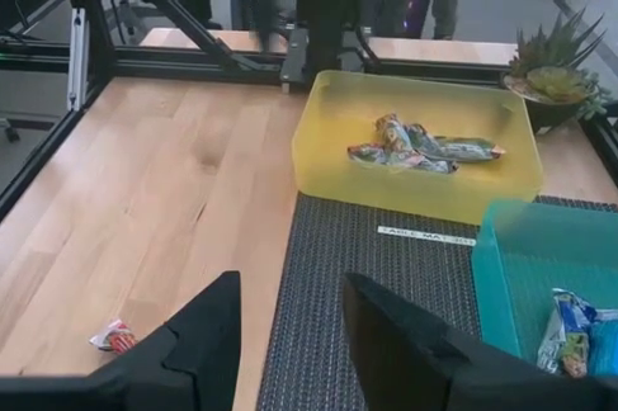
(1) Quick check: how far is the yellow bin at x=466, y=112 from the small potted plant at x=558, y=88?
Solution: 10.6 cm
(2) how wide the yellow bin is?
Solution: 25.5 cm
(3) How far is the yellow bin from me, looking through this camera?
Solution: 54.5 cm
